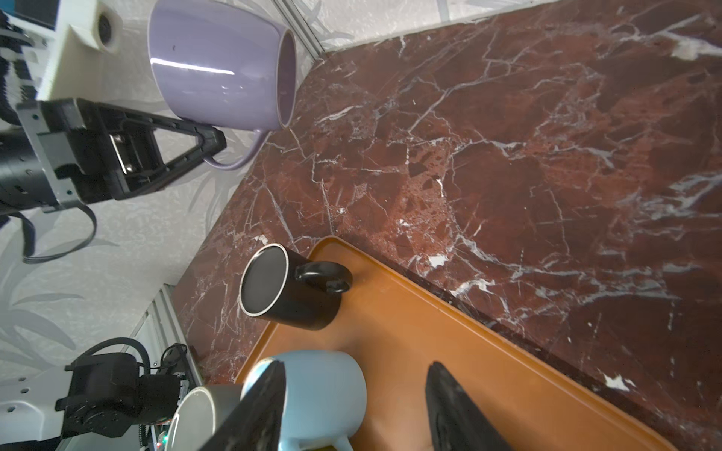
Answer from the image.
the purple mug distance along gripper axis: 15.0cm
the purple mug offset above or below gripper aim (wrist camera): Up 9.9cm
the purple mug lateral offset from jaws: Left 9.2cm
